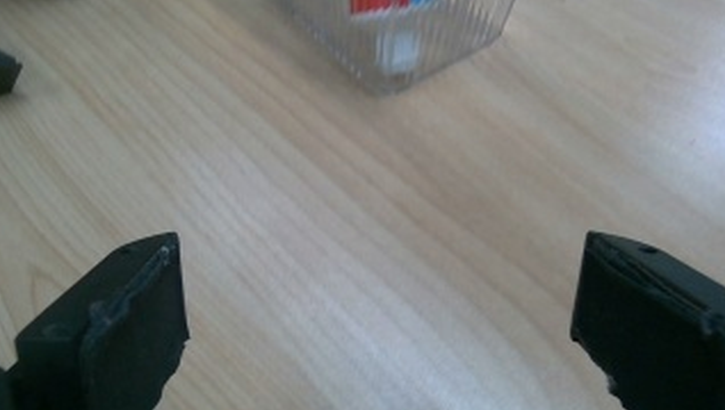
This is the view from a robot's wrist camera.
Depth check: is the surface at (691,158) in front of the surface at (39,228) from the camera's point of view? (yes/no)
no
In this picture, how far from the camera is the surface at (666,128) in cm? Number only.
23.0
Depth-wise, the surface at (96,39) or the surface at (671,238): which comes first?
surface at (671,238)
Tell me the distance from the camera to the surface at (447,37). Answer in cm. Number only.
22.7
Along the viewing direction, how far away is the surface at (181,367) in cm? Number only.
16.1
What is the distance between the surface at (96,39) and the surface at (691,158), measured point to point in cm? Number only.
28.6
Using depth, how far is the surface at (447,37) from the surface at (666,128) in cm? Number only.
10.6
